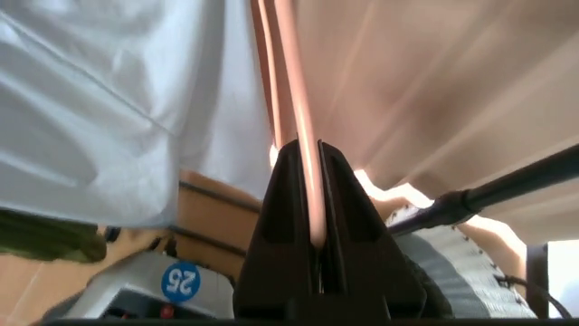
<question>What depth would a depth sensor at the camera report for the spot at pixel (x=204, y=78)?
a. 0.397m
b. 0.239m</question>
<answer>a. 0.397m</answer>
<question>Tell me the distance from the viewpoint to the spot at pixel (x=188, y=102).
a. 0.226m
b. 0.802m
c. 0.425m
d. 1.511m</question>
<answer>c. 0.425m</answer>
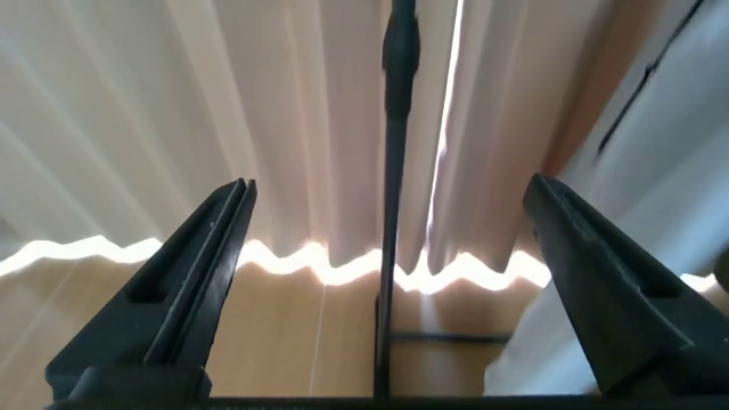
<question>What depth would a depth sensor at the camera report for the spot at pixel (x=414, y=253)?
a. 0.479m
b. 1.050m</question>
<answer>b. 1.050m</answer>
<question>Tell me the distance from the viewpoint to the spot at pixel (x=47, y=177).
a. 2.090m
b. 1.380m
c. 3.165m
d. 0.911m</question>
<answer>d. 0.911m</answer>
